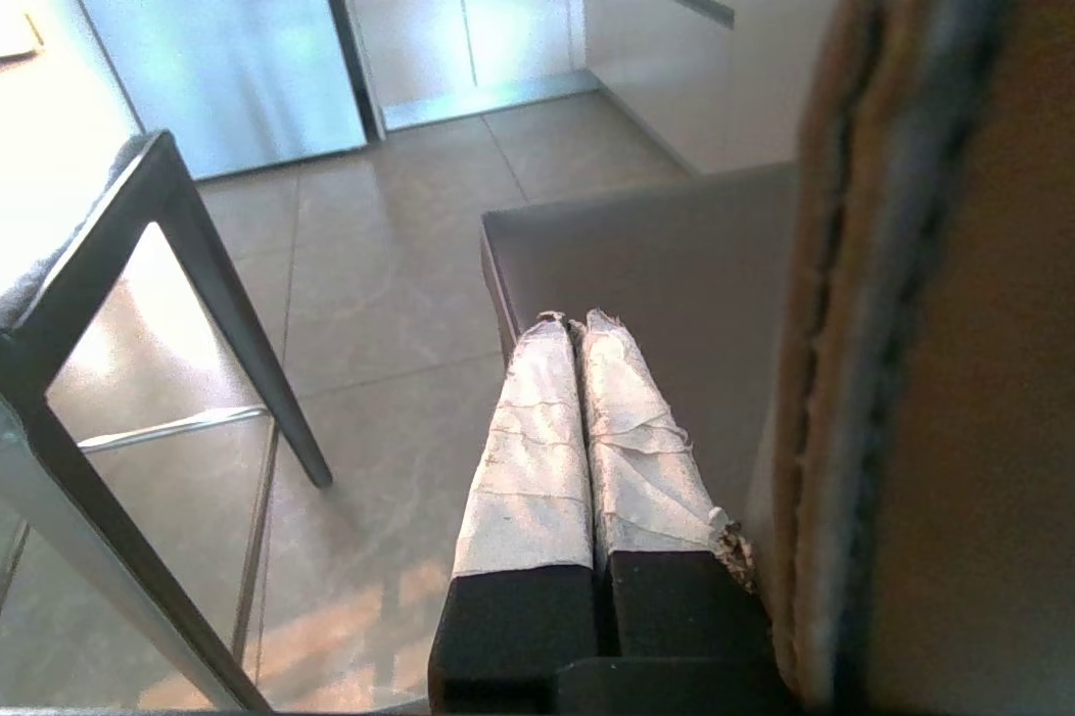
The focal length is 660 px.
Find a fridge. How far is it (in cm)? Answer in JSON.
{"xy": [231, 64], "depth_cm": 182.0}
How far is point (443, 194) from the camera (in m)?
1.787
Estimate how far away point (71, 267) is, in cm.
46.6
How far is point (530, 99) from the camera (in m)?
2.181
